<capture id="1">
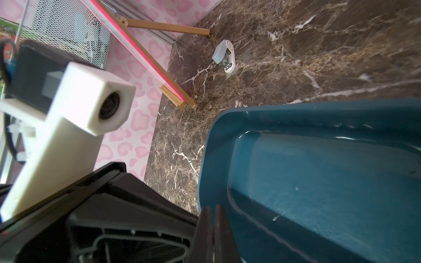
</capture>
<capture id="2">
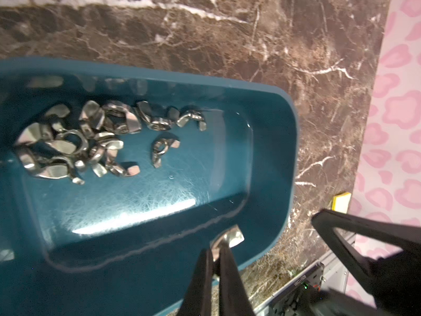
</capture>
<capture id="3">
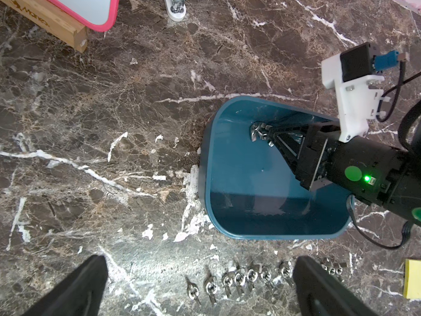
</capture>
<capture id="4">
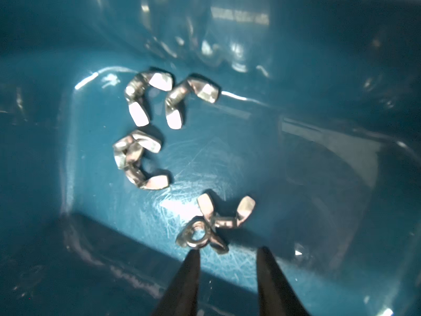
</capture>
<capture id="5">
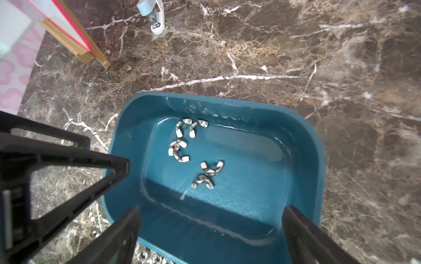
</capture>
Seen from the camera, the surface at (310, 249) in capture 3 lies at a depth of 37.0 centimetres.
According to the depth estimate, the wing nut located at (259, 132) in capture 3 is 32.4 centimetres from the camera.
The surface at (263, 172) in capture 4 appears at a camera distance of 9.9 centimetres.
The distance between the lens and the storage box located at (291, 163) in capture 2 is 19.1 centimetres.
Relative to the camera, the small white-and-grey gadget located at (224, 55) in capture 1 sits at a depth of 31.2 centimetres.
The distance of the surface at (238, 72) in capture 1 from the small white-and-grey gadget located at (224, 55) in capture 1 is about 4.4 centimetres.
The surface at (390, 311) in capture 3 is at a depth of 44.9 centimetres.
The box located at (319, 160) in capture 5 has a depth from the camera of 12.6 centimetres.
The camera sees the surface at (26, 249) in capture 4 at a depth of 11.7 centimetres.
